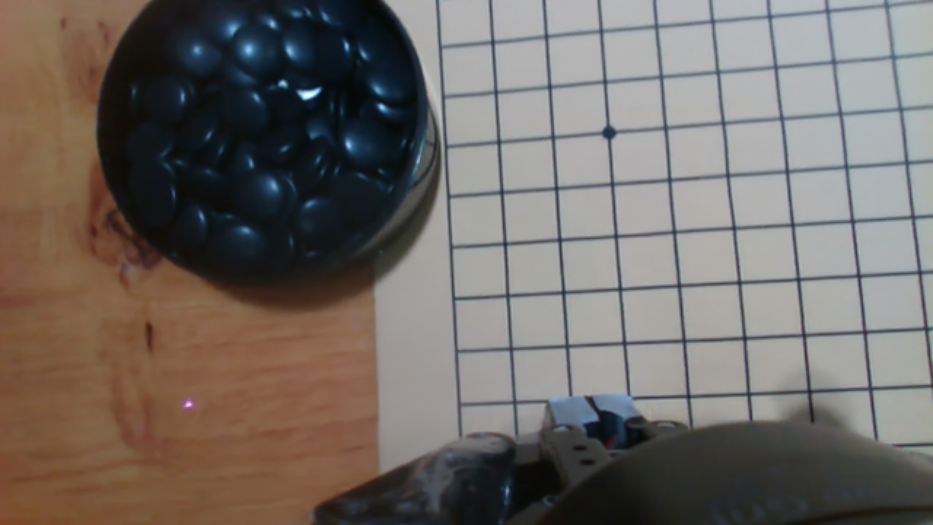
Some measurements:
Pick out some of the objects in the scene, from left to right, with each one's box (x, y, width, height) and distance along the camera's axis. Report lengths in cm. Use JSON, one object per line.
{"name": "round black bowl", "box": [98, 0, 341, 284], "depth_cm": 26.4}
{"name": "black go stone", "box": [127, 122, 49, 41], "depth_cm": 26.7}
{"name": "black go stone", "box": [128, 162, 50, 67], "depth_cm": 26.0}
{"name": "black go stone", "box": [144, 76, 50, 49], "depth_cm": 27.0}
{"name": "black go stone", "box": [166, 26, 57, 53], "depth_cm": 27.1}
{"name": "black go stone", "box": [168, 201, 40, 53], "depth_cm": 25.7}
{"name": "black go stone", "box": [178, 108, 42, 48], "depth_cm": 26.6}
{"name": "black go stone", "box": [207, 219, 61, 60], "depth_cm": 25.7}
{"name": "black go stone", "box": [223, 89, 47, 48], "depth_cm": 26.5}
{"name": "black go stone", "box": [232, 23, 52, 56], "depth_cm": 26.7}
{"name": "black go stone", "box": [235, 171, 51, 51], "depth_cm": 26.0}
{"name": "black go stone", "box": [259, 125, 49, 41], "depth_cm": 26.2}
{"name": "black go stone", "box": [283, 22, 33, 51], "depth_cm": 26.4}
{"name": "black go stone", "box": [293, 198, 55, 54], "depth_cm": 25.6}
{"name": "black go stone", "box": [315, 29, 41, 56], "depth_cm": 26.1}
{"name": "black go stone", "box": [331, 172, 60, 53], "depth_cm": 25.5}
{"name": "black go stone", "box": [340, 118, 65, 53], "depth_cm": 25.6}

